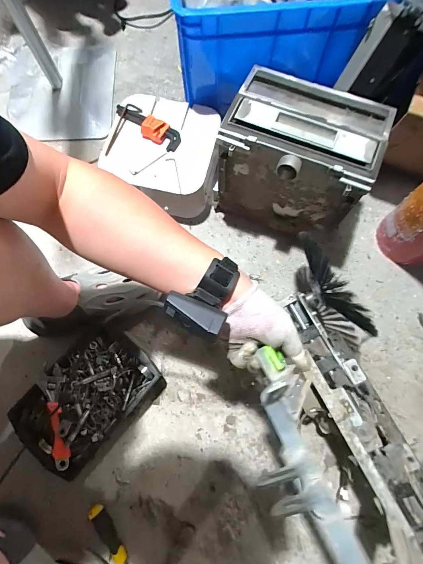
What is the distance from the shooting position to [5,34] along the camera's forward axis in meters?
0.882

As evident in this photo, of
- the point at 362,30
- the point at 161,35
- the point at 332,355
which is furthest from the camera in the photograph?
the point at 161,35

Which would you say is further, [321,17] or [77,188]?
[321,17]

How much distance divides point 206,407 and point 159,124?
0.619 metres

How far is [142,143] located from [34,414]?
612 millimetres

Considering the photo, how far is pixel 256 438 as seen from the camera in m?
0.623

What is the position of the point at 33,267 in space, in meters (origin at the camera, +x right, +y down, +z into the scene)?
(-0.225, -0.019, 0.387)

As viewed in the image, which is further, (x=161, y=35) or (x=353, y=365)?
(x=161, y=35)

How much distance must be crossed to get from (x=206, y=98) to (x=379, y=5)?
1.322 ft

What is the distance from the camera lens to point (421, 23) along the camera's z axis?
0.501 meters

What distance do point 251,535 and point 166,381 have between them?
0.325 m

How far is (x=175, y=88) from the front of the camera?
2.925 ft

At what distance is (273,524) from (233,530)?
0.080 meters

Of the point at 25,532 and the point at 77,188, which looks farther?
the point at 25,532

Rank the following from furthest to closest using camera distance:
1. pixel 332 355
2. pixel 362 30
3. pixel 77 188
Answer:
pixel 362 30 > pixel 332 355 > pixel 77 188

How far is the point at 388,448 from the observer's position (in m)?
0.483

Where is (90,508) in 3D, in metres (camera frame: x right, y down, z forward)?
(-0.229, 0.429, 0.584)

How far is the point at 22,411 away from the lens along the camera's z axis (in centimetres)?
58.6

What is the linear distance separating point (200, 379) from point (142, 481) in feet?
0.728

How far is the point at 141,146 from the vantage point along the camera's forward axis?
0.700 metres

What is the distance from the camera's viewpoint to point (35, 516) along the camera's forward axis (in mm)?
582

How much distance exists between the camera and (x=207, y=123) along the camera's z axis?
73.5 cm

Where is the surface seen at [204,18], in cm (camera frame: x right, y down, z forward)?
(-1.3, -46.7, 53.4)
